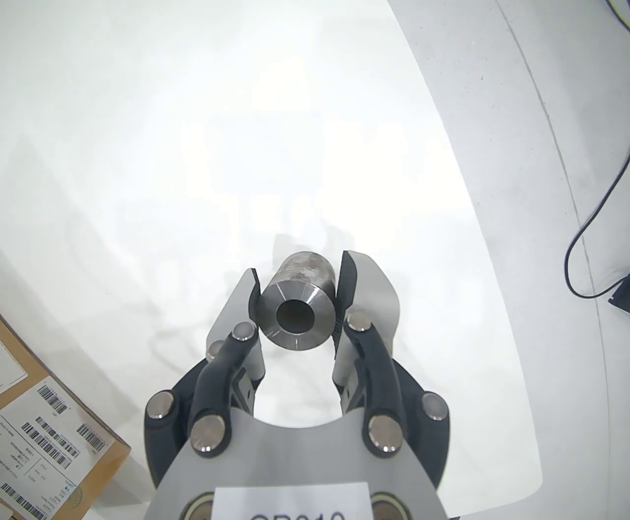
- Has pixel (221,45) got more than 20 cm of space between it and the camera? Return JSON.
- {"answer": false}
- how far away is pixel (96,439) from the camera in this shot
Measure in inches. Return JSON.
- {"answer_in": 8.1}
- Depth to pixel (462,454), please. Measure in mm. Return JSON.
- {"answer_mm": 199}
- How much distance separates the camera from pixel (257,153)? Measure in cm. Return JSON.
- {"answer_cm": 13.7}
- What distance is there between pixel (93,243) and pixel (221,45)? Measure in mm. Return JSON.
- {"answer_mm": 159}
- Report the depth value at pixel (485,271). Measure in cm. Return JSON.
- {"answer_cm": 14.6}
